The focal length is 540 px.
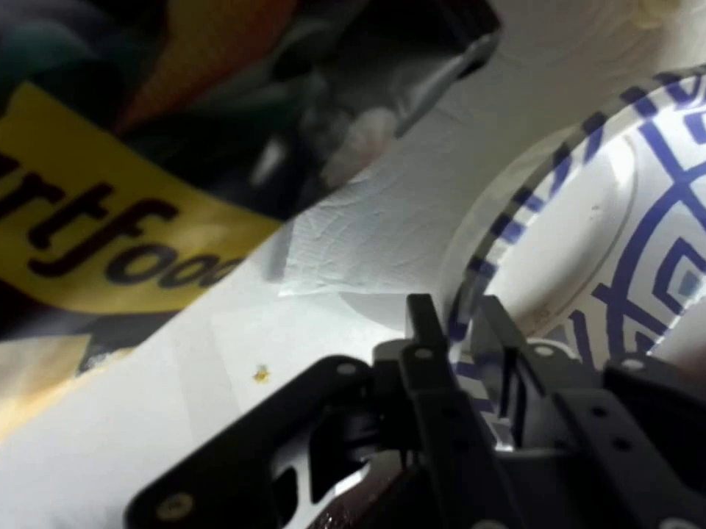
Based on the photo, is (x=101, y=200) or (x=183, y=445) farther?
(x=183, y=445)

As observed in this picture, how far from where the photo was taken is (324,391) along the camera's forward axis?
111 millimetres

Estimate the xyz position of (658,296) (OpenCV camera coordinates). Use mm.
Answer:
(122, 13, 215)

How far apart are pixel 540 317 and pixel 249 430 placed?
157 millimetres

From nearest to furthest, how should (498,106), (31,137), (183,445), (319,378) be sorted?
(31,137) < (319,378) < (498,106) < (183,445)

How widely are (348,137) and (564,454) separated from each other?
68 millimetres

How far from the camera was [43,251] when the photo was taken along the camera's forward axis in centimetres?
8.0

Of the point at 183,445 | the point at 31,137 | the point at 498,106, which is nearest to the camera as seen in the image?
the point at 31,137

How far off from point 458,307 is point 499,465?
0.233 feet

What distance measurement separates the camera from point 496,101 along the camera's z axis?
165 mm

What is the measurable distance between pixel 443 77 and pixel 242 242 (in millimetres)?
45

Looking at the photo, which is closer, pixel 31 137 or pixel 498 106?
pixel 31 137

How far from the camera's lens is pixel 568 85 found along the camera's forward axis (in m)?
0.17

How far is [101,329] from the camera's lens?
0.09m

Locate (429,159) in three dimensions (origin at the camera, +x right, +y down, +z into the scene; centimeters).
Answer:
(2.3, -3.2, 16.6)

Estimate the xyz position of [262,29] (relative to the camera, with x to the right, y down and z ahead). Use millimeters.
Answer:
(-13, -35, 80)

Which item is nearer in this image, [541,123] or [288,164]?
[288,164]

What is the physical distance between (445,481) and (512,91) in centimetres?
12.6

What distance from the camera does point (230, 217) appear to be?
8.8 cm

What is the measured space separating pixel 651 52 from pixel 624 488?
0.16m

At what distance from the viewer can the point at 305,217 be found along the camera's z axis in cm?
15.9

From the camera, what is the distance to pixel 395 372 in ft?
0.41

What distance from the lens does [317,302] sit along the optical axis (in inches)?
7.06
